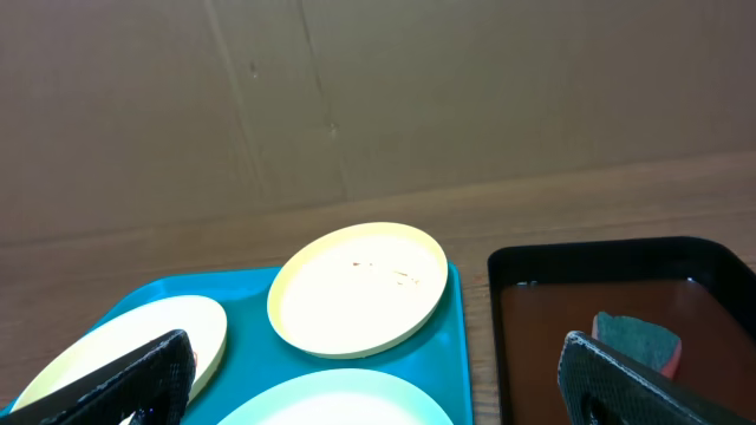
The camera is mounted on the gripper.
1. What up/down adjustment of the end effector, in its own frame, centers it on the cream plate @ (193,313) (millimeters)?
Down by 207 mm
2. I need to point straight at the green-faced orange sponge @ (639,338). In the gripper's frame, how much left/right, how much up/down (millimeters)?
Right by 182 mm; down by 117 mm
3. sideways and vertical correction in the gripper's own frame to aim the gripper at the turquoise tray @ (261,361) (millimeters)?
Left by 106 mm; down by 203 mm
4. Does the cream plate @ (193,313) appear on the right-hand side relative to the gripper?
No
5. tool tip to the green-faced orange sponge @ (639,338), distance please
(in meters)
Approximately 0.253 m
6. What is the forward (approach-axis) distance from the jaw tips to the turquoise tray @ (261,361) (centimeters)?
Approximately 19.1 cm
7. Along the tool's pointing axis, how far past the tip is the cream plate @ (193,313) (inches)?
Approximately 10.3 in
